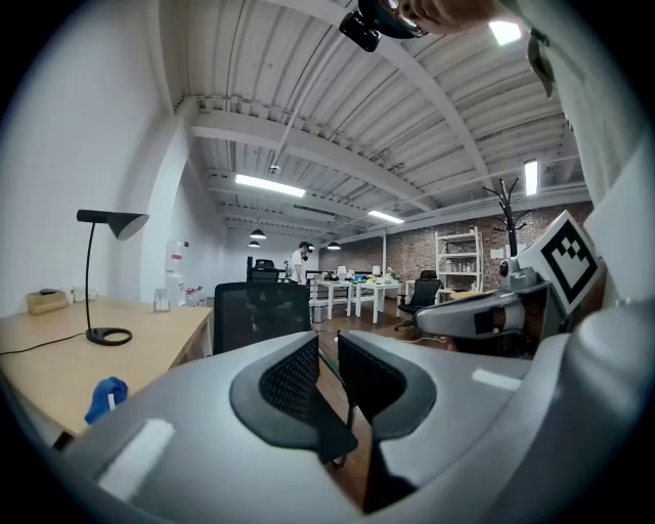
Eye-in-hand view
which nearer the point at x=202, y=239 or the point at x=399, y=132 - The point at x=399, y=132
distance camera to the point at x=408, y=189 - 3.1 m
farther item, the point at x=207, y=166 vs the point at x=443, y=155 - The point at x=207, y=166
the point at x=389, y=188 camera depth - 2.9 m
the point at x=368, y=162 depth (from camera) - 2.5 m
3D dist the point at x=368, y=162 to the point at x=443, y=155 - 1.3 m
